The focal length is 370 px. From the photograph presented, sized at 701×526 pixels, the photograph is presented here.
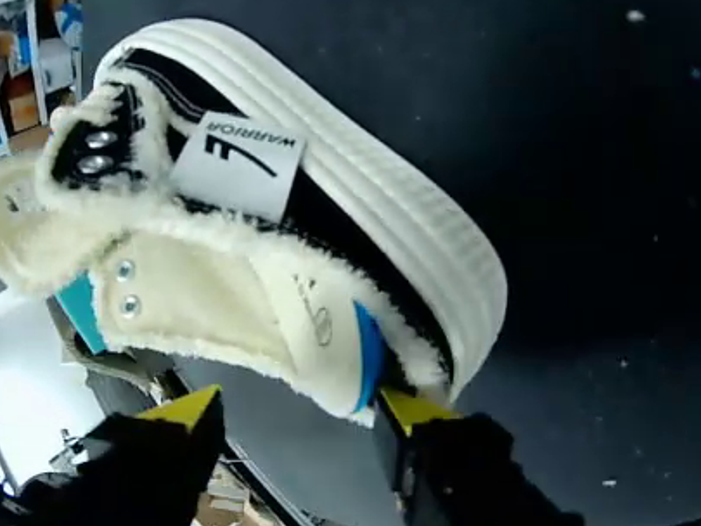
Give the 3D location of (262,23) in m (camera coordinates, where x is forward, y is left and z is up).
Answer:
(0.126, 0.034, 0.102)

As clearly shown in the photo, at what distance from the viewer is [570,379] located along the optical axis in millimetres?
109

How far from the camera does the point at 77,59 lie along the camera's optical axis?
60.39 inches

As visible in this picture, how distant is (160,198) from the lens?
0.081m

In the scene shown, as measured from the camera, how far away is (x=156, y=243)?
0.490ft

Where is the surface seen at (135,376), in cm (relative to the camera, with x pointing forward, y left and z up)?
(179.9, 124.0, -69.1)

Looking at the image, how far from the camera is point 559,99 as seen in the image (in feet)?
0.250

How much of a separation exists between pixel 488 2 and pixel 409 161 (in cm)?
6.0

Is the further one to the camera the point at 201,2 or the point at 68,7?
the point at 68,7

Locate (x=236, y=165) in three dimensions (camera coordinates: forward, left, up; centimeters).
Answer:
(9.5, 3.1, 2.7)

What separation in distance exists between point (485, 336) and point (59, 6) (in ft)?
8.733

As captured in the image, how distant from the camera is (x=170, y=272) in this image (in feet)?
0.476

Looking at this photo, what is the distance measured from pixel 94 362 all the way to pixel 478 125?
212.3 cm

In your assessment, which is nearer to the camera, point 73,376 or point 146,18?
point 146,18

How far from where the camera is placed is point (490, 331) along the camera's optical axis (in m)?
0.103

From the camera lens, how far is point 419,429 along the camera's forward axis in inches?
3.08

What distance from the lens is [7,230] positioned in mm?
110

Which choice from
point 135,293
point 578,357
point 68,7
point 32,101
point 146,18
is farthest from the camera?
point 32,101

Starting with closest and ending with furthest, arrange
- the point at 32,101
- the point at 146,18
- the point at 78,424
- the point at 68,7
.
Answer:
the point at 146,18 → the point at 68,7 → the point at 32,101 → the point at 78,424

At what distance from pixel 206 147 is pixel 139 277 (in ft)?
0.267

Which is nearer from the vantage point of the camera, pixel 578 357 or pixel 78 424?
pixel 578 357

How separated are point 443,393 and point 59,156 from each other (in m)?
0.136

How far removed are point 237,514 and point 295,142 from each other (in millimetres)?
1762
